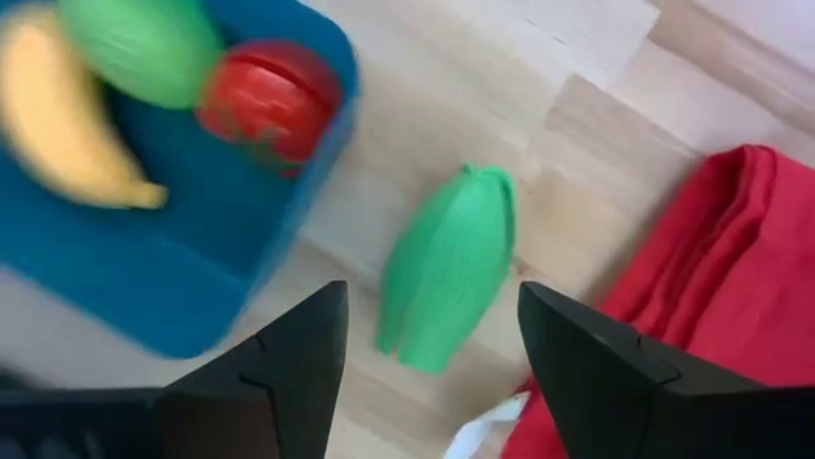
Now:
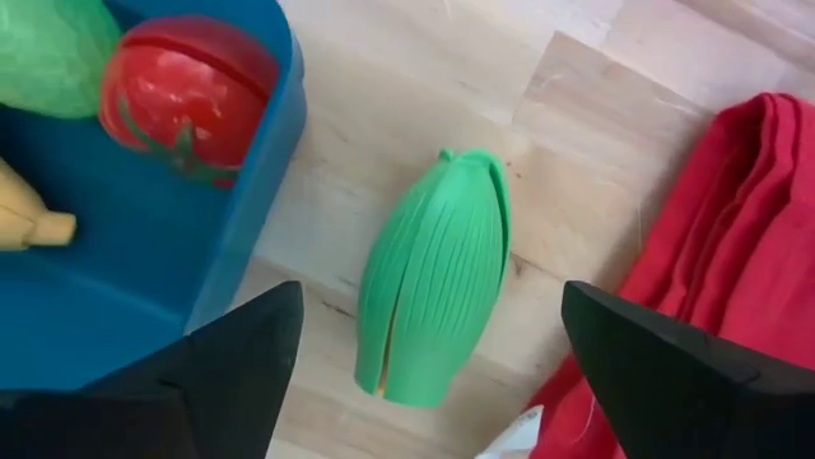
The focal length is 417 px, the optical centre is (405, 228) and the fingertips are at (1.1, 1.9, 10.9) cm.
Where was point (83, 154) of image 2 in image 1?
[176, 138]
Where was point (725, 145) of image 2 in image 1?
[709, 185]
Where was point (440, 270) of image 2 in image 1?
[452, 267]
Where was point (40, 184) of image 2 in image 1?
[140, 158]
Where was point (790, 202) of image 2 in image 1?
[758, 239]
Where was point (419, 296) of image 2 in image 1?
[432, 287]
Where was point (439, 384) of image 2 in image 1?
[442, 357]
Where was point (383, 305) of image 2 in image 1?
[402, 291]
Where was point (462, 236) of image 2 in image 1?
[473, 239]
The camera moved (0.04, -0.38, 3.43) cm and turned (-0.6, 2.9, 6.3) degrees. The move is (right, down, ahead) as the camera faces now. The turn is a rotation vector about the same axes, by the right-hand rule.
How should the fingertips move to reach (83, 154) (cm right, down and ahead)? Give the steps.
Same point in image 1: (176, 138)
Lens distortion: small
With the camera's turn undone = (176, 138) rotated by (0.6, -2.9, -6.3) degrees = (138, 158)
Disparity in x = 138 - 83 = 55 px
Pixels from centre = 138 - 405 = -267 px
Depth = (focal length * move right - pixels from centre * move ahead) / disparity = (417 * 0.04 - (-267) * 3.43) / 55 = (16.68 - (-915.81)) / 55 = 932.49 / 55 = 17.0 cm
Right of the camera: about -13.3 cm
Down from the camera: about -3.0 cm
Offset = (right, down, depth) - fingertips = (-13.3, -3.0, 17.0) - (1.1, 1.9, 10.9) = (-14.4, -4.9, 6.1) cm
Between the fingers? no
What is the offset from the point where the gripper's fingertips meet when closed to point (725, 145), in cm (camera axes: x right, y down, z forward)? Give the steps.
Same point in image 1: (709, 185)
Lens distortion: small
With the camera's turn undone = (709, 185) rotated by (0.6, -2.9, -6.3) degrees = (672, 151)
Disparity in x = 672 - 725 = -53 px
Pixels from centre = 672 - 405 = 267 px
Depth = (focal length * move right - pixels from centre * move ahead) / disparity = (417 * 0.04 - 267 * 3.43) / (-53) = (16.68 - 915.81) / (-53) = -899.13 / (-53) = 17.0 cm
Right of the camera: about 13.2 cm
Down from the camera: about -3.4 cm
Offset = (right, down, depth) - fingertips = (13.2, -3.4, 17.0) - (1.1, 1.9, 10.9) = (12.1, -5.3, 6.1) cm
Between the fingers? no
